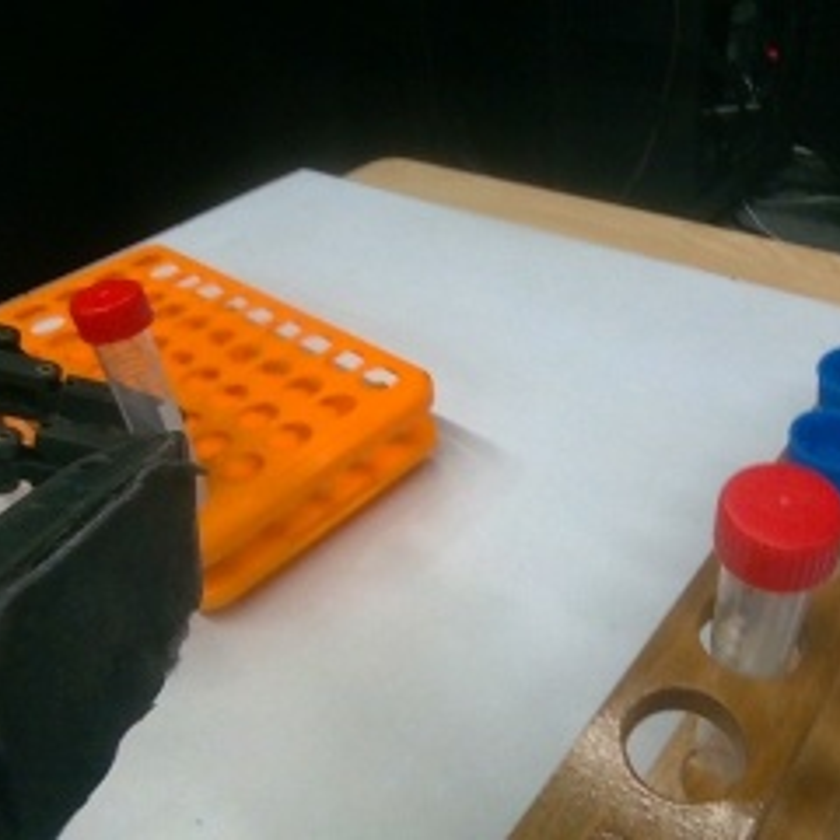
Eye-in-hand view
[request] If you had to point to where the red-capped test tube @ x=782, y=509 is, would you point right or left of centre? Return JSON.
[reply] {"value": "right"}
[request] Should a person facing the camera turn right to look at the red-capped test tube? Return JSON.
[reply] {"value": "no"}
